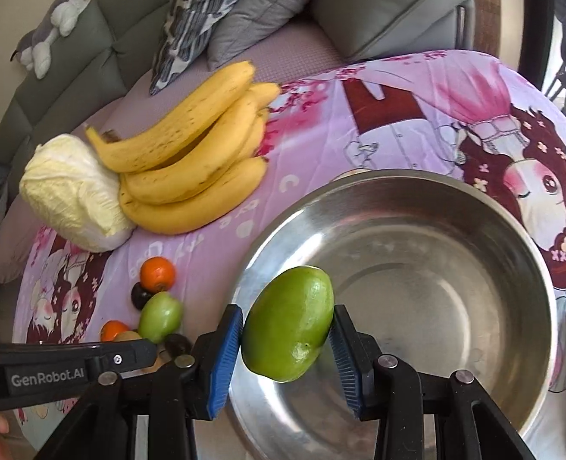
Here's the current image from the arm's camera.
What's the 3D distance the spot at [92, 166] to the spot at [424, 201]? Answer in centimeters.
31.3

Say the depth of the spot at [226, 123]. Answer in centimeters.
23.3

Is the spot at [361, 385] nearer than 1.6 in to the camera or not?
no

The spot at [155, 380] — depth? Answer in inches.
2.5

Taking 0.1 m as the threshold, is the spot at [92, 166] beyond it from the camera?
yes

